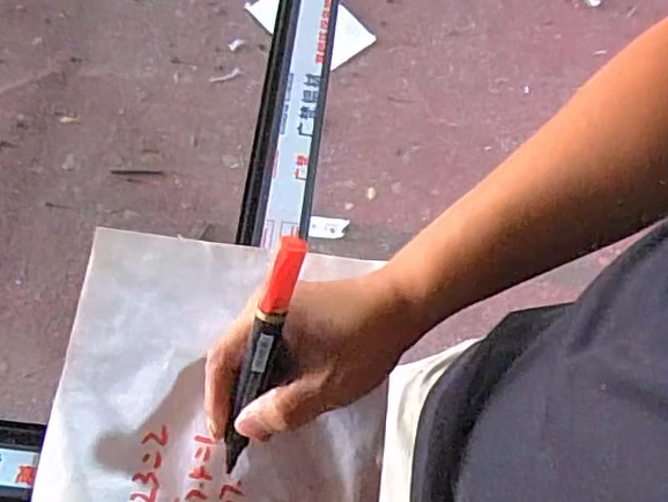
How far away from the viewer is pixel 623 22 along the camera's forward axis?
71.19 inches

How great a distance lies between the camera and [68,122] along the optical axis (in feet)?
5.10

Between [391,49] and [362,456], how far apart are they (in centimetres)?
148.0

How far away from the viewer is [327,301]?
37.6 centimetres

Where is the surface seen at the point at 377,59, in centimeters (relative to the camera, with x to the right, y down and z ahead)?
(11.2, -49.6, 172.7)

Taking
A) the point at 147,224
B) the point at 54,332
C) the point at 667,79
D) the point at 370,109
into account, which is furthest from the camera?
the point at 370,109

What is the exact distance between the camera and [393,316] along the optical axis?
14.93 inches

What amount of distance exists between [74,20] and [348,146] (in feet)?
2.54

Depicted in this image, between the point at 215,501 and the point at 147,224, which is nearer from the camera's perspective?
the point at 215,501

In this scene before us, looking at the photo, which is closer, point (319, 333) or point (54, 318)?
point (319, 333)

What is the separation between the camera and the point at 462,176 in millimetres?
1597

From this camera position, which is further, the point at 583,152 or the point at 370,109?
the point at 370,109

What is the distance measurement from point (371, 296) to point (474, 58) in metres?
1.50

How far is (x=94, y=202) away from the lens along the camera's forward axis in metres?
1.49

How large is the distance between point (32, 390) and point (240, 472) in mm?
1063

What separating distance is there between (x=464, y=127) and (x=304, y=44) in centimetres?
114.2

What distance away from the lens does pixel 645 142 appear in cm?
36.9

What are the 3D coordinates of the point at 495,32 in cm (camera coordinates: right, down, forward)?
(42.8, -57.9, 177.0)

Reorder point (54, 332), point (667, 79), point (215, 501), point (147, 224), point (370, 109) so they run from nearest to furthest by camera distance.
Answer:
1. point (667, 79)
2. point (215, 501)
3. point (54, 332)
4. point (147, 224)
5. point (370, 109)

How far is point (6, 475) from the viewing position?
40.2 centimetres

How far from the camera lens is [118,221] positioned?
58.69 inches

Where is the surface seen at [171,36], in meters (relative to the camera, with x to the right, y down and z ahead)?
(-0.414, -0.546, 1.697)

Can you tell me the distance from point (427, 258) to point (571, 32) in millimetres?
1625
